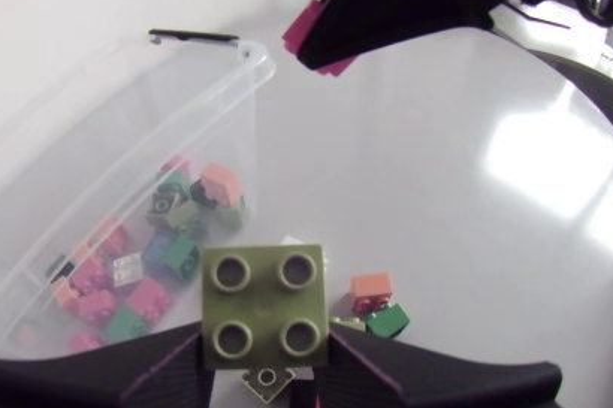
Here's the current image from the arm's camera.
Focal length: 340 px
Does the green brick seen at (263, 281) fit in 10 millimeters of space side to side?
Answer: No
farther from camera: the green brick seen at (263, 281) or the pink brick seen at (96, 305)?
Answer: pink brick
